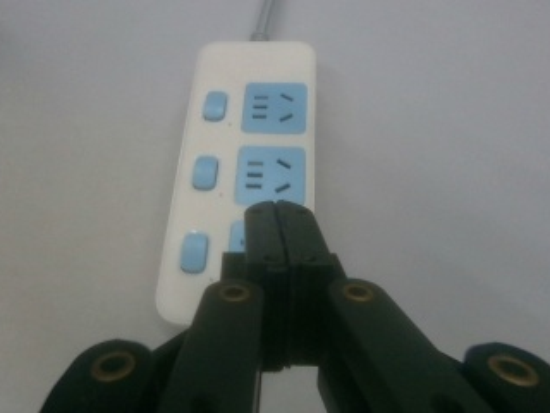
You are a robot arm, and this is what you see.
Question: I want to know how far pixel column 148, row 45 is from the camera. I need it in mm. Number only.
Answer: 264

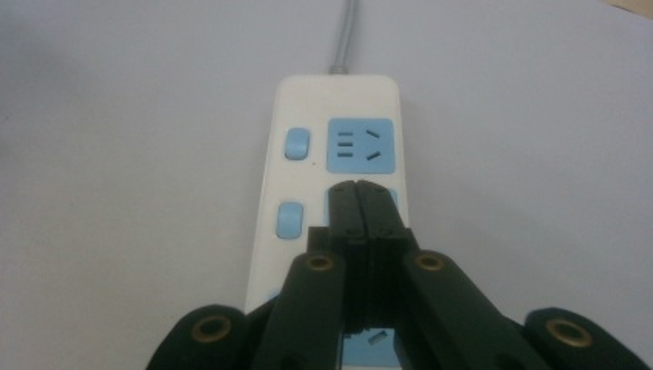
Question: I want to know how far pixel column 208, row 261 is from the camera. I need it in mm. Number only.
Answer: 180

